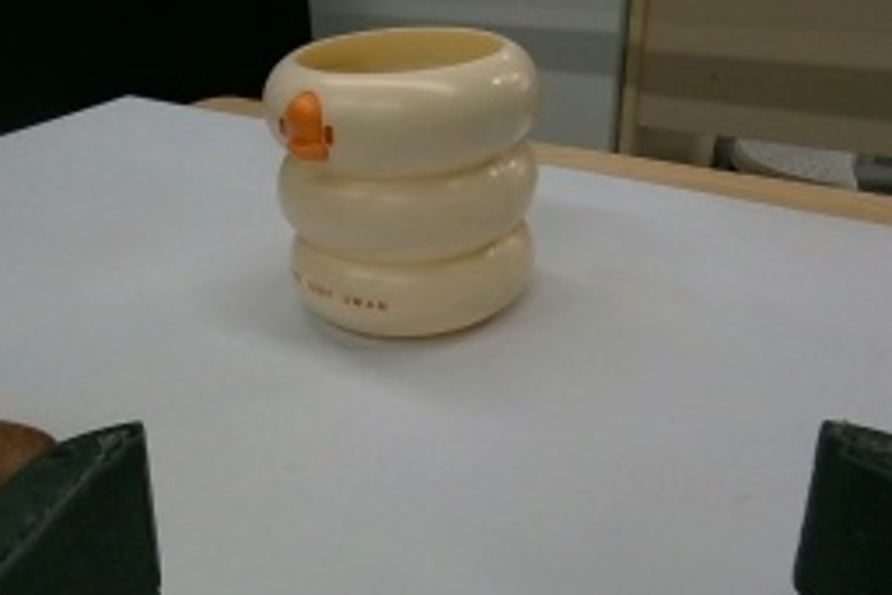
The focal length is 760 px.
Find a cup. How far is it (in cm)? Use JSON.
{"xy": [400, 103], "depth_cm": 24.7}
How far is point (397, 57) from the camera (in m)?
0.309
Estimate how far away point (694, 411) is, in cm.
25.4
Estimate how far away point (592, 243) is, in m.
0.365
